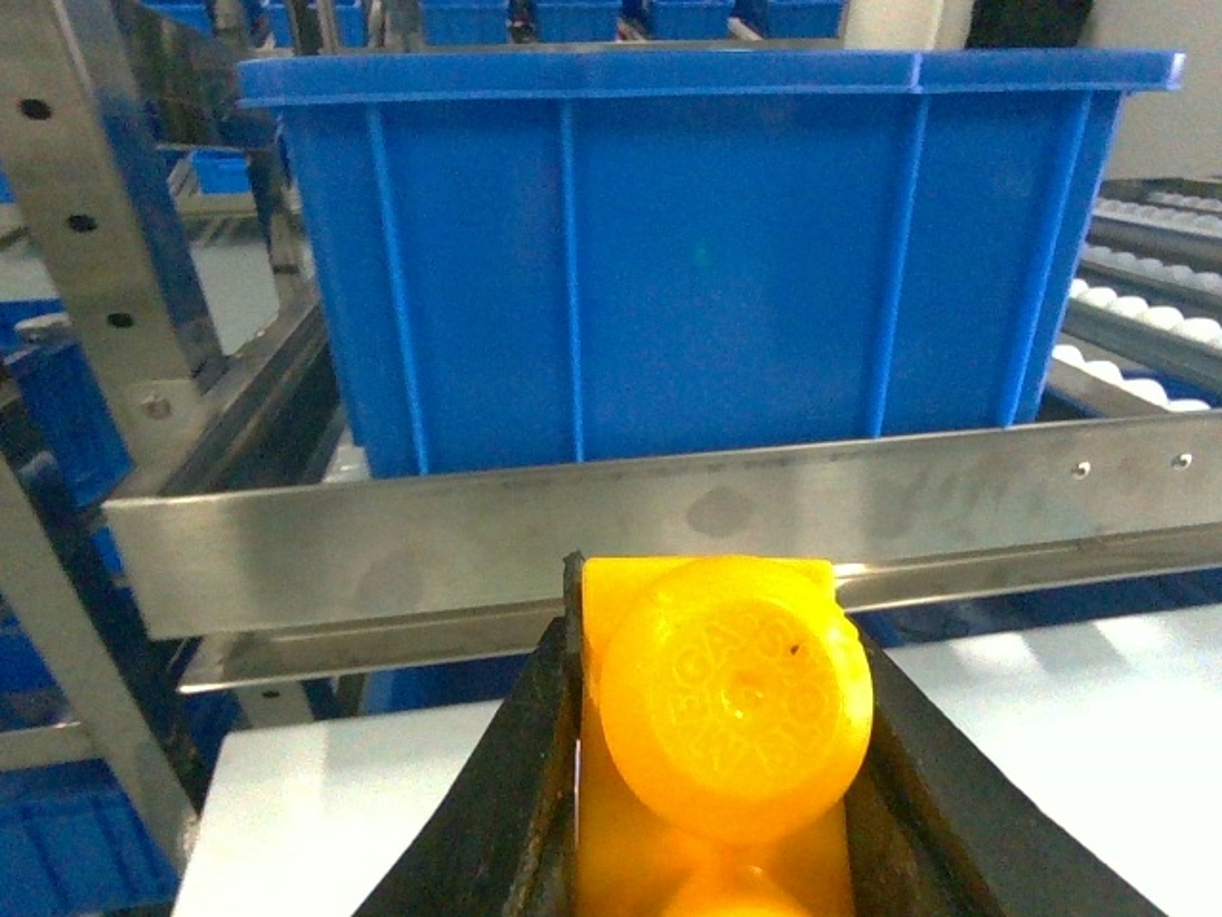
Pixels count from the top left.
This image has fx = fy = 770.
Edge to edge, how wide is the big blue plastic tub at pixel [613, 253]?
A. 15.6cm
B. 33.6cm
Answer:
A
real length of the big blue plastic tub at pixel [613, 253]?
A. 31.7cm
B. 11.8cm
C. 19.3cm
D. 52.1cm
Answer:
A
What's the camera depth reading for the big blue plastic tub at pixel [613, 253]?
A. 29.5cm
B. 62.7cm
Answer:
A
